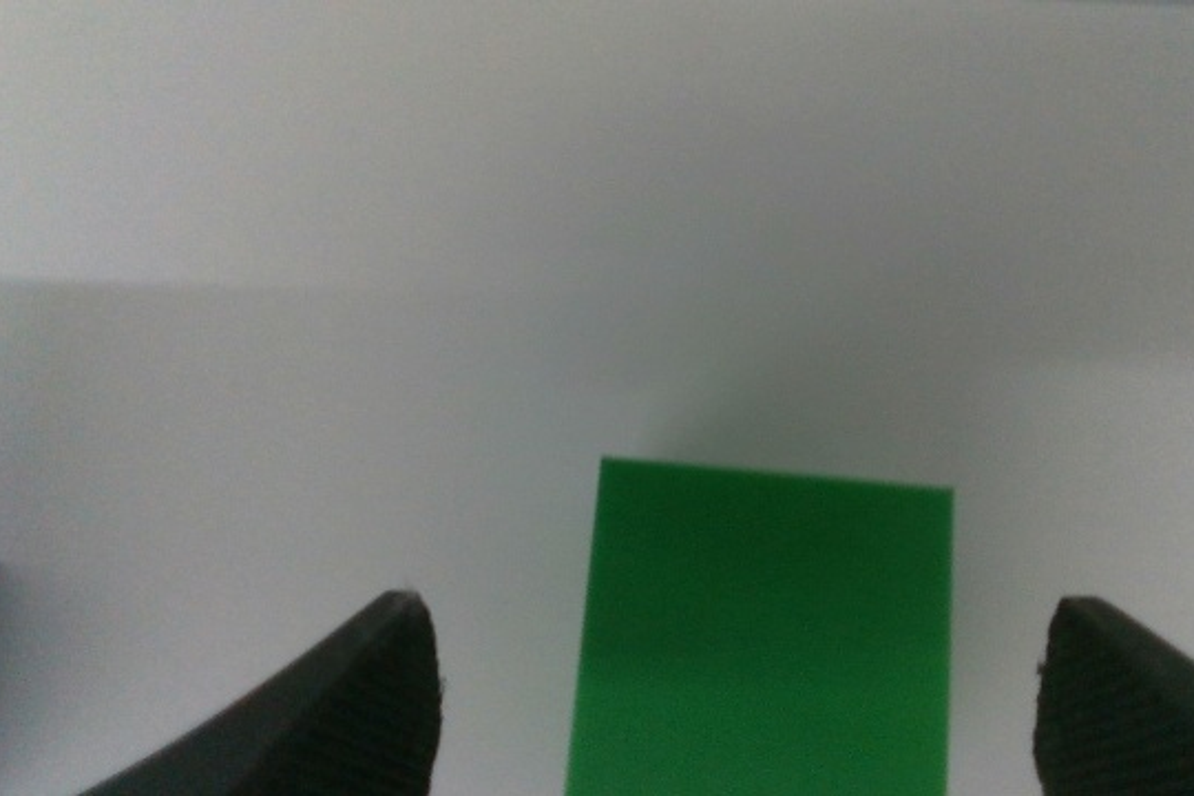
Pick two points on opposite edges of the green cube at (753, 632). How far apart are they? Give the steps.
Actual span ≈ 5.2 cm
Opposite edges: (584, 627), (947, 638)
Span in pixels = √((947 - 584)² + (638 - 627)²) = 363 px
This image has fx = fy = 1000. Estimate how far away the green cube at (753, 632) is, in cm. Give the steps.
Depth = focal length × actual span / span in pixels = 1000 × 5.2 / 363 = 14.3 cm
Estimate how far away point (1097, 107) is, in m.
0.20
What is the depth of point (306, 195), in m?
0.20
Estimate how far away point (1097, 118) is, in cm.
20.2
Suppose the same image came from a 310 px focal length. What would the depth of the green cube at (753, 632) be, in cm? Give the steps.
Depth = focal length × actual span / span in pixels = 310 × 5.2 / 363 = 4.4 cm
